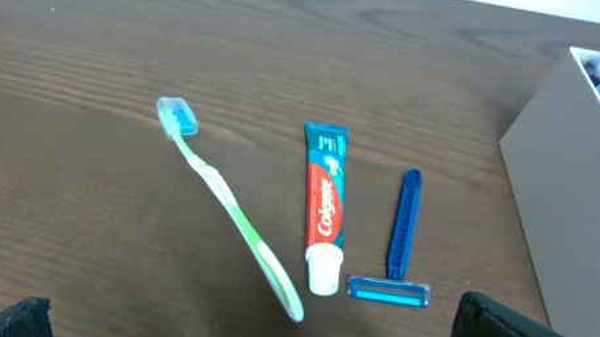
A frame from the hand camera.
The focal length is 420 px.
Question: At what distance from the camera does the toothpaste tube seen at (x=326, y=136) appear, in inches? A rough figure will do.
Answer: 13 inches

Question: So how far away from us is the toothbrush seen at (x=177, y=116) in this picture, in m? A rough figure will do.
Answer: 0.32 metres

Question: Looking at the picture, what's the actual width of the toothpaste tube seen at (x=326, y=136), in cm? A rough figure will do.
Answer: 2 centimetres

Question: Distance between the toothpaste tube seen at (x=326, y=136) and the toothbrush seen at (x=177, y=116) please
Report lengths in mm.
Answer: 113 millimetres

